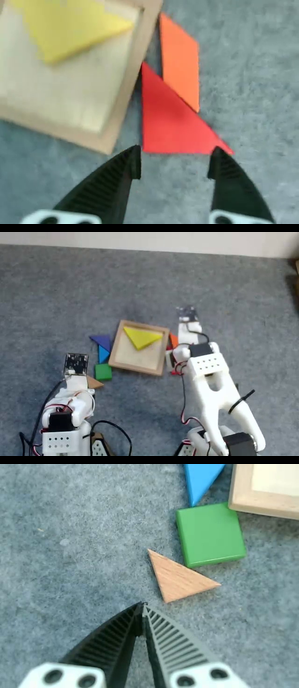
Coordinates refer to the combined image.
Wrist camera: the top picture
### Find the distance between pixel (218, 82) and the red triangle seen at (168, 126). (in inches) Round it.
2

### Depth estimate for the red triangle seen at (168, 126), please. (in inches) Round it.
6

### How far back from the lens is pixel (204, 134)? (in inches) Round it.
6

